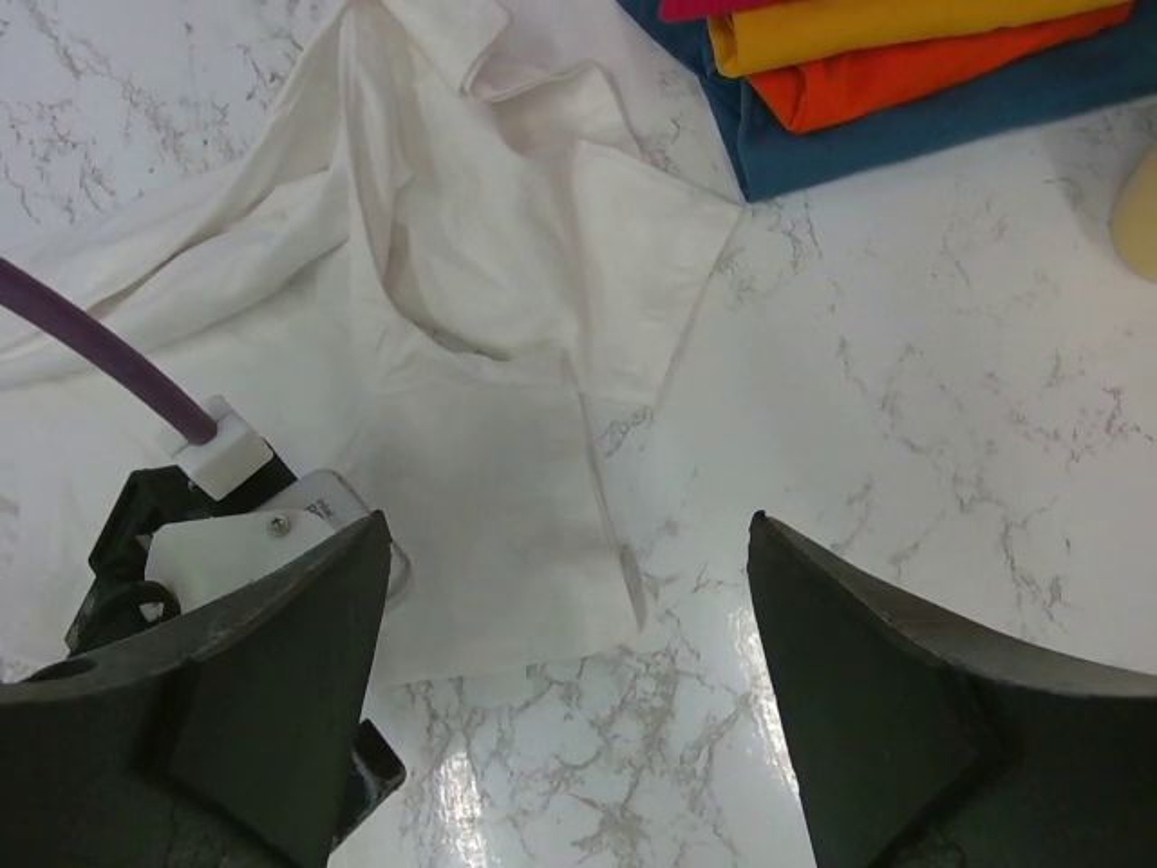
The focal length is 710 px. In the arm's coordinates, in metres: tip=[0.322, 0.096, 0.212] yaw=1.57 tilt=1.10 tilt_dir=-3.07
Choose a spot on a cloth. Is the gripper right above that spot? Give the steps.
Cloth: pixel (443, 252)
Spot straight below the gripper: (629, 569)
Offset right in the image ≈ -0.094 m
Offset up in the image ≈ 0.168 m
Image right, in the arm's axes = (cos(yaw), sin(yaw)) = (cos(1.57), sin(1.57)) = (0.001, 1.000)
Image up, in the arm's axes = (-sin(yaw), cos(yaw)) = (-1.000, 0.001)
Move = offset right × image right + offset up × image up = -0.094 × (0.001, 1.000) + 0.168 × (-1.000, 0.001) = (-0.168, -0.094) m
Target = tip + move = (0.322, 0.096) + (-0.168, -0.094) = (0.154, 0.002) m
Length of the move = √((-0.168)² + (-0.094)²) = 0.193 m
Lined up (within 0.02 m)? 0.193 ≥ 0.02, so no
